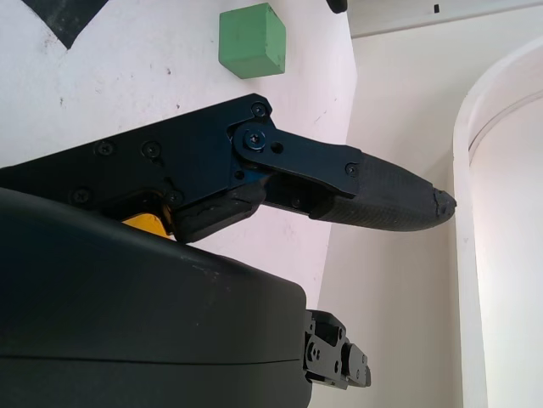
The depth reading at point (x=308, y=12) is 520mm.
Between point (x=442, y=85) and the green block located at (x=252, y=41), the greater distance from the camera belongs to point (x=442, y=85).
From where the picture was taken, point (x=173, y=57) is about 246mm away.
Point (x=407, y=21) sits 1196mm from the camera.
